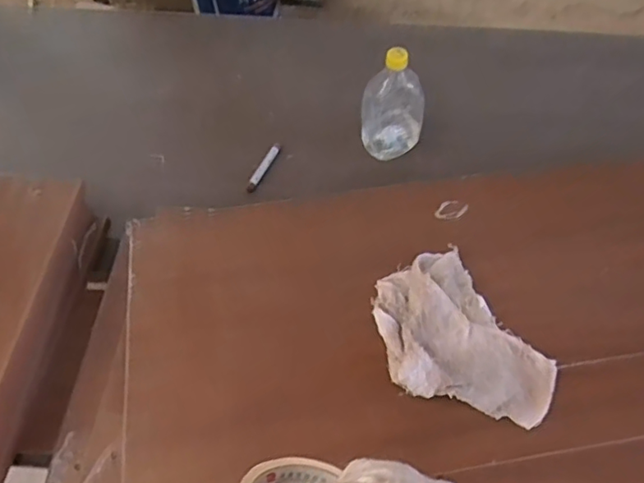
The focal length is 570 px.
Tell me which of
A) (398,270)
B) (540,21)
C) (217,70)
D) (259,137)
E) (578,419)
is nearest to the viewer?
(578,419)

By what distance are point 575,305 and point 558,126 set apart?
45.8 cm

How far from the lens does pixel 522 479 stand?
2.030ft

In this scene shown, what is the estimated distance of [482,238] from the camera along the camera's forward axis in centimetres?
79.1

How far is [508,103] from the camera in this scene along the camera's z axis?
42.23 inches

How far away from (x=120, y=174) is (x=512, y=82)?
721 millimetres

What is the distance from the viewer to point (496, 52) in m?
1.034

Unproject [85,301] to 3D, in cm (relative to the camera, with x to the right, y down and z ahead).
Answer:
(-33.2, 8.5, 82.3)

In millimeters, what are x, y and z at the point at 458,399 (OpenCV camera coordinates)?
(156, 180, 638)

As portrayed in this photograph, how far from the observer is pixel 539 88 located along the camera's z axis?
41.36 inches

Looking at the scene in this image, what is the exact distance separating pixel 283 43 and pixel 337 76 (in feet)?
0.483

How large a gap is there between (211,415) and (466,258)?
1.312ft

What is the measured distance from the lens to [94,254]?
32.97 inches

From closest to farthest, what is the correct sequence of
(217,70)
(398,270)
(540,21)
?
(398,270), (217,70), (540,21)

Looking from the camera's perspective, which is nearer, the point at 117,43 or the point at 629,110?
the point at 629,110

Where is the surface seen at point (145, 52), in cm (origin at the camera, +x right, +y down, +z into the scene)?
(-33.4, -35.8, 110.1)

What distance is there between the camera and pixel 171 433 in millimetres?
666

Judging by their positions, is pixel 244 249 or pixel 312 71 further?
pixel 312 71

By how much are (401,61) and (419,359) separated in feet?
1.336

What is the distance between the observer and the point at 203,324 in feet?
2.390

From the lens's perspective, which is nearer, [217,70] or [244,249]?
[244,249]

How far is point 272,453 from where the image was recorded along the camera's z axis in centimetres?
65.8

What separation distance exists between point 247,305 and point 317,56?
0.526 meters
